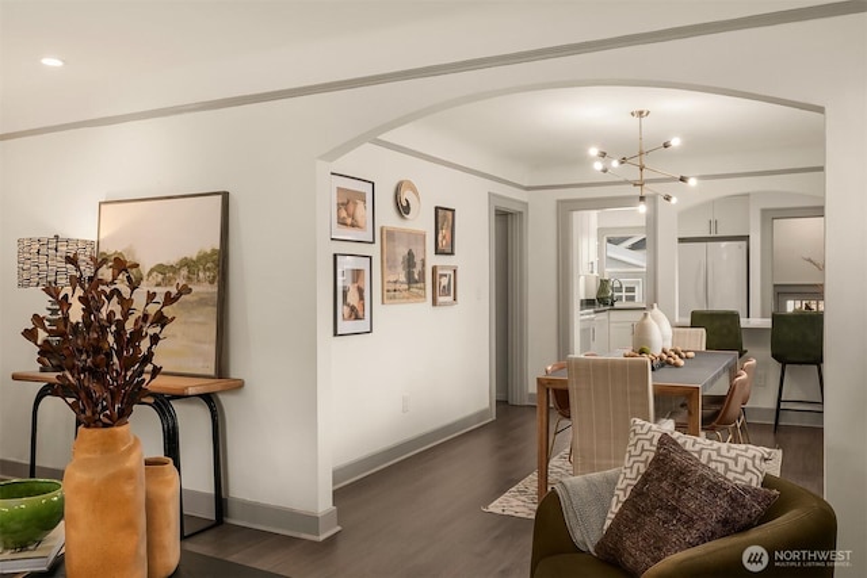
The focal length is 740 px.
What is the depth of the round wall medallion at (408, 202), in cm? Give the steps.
Opposite edges: (403, 179), (411, 219)
Real size: about 30.0 cm
Size in the image = sqrt((411 - 403)^2 + (219 - 179)^2) = 41 px
Depth = focal length * real size / size in the image = 740 * 30.0 / 41 = 541.5 cm
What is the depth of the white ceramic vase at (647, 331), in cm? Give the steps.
Opposite edges: (647, 312), (647, 353)
Real size: about 26.8 cm
Size in the image = 353 - 312 = 41 px
Depth = focal length * real size / size in the image = 740 * 26.8 / 41 = 483.7 cm
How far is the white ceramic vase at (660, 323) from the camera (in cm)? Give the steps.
Opposite edges: (654, 303), (671, 348)
Real size: about 32.0 cm
Size in the image = sqrt((671 - 654)^2 + (348 - 303)^2) = 48 px
Depth = focal length * real size / size in the image = 740 * 32.0 / 48 = 493.3 cm
